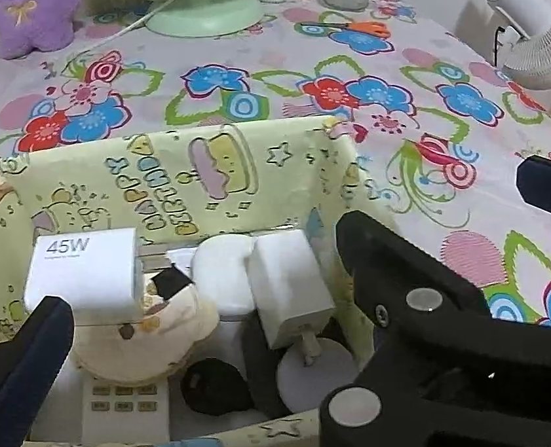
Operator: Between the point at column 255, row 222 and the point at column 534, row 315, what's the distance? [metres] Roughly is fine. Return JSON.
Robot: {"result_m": 0.21}
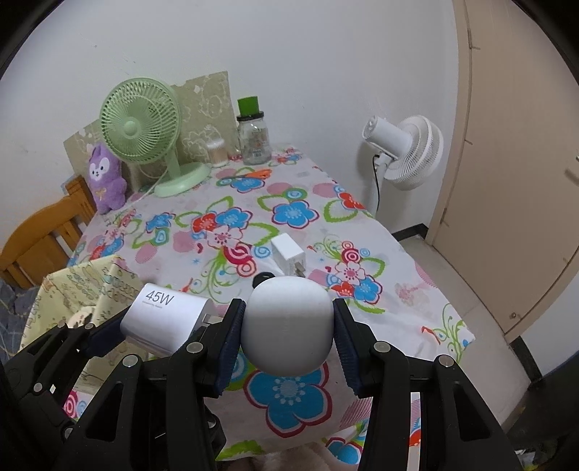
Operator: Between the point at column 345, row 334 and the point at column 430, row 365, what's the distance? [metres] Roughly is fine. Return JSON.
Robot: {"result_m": 0.04}
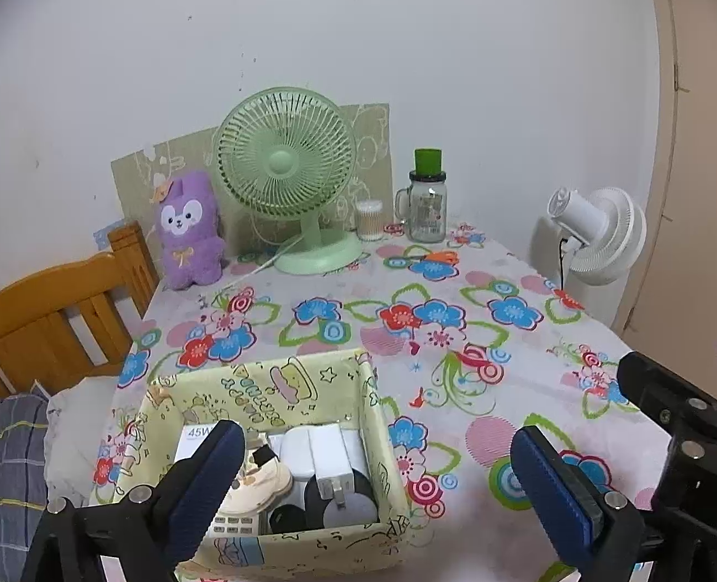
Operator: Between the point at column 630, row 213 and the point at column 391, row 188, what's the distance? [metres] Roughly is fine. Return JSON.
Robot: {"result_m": 0.60}
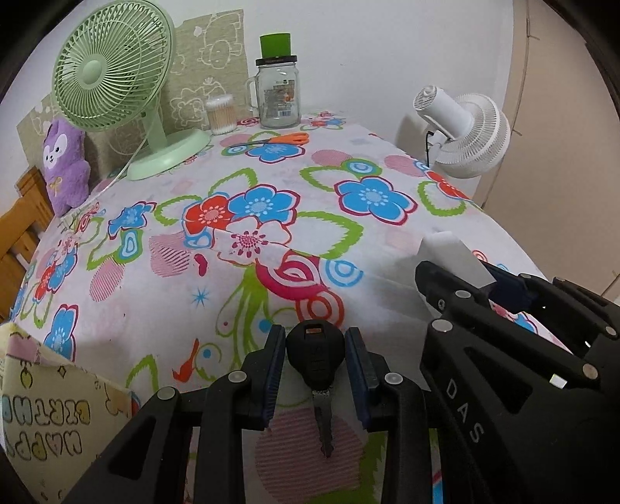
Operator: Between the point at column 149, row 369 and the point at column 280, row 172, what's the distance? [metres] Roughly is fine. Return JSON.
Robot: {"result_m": 0.24}
